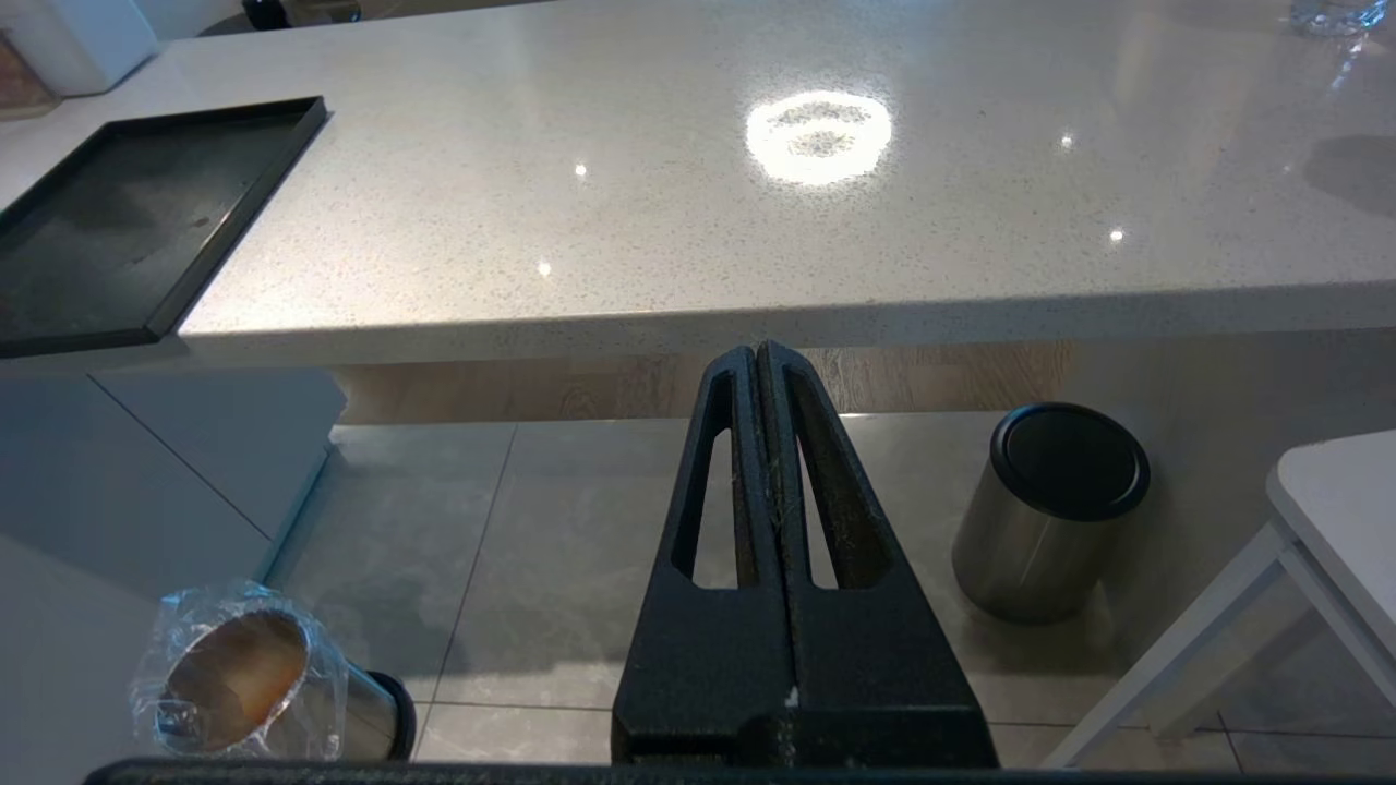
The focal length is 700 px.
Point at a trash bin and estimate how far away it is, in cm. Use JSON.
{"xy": [1063, 483], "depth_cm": 93.3}
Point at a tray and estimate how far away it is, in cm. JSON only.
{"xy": [123, 227], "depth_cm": 59.3}
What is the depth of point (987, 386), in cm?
141.4
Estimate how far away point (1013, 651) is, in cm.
106.7
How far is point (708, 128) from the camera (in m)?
0.605
